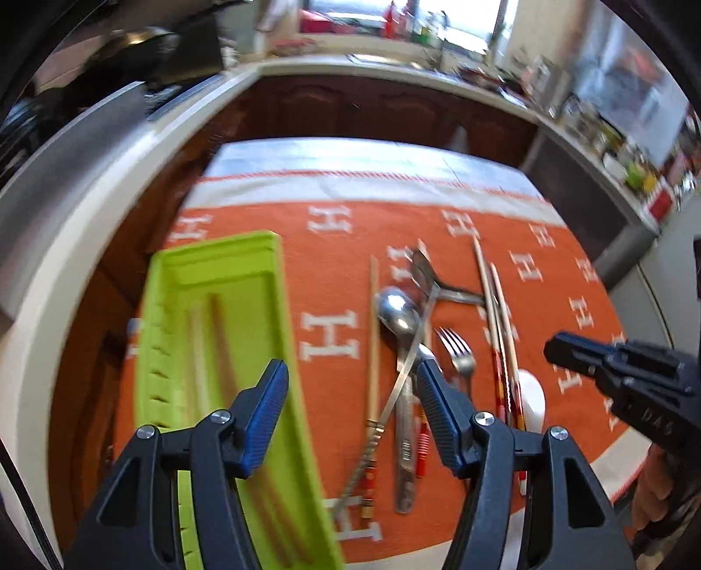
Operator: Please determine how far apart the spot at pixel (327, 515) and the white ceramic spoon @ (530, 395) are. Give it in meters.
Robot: around 0.198 meters
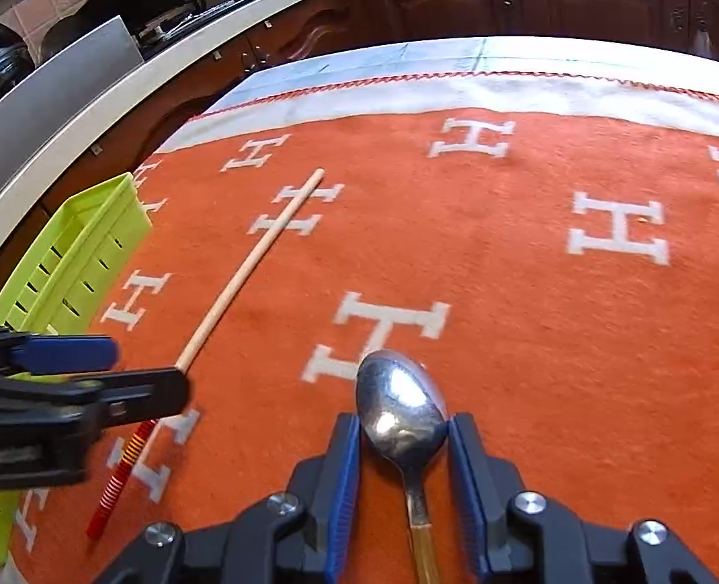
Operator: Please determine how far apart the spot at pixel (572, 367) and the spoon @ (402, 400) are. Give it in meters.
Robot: around 0.060 meters
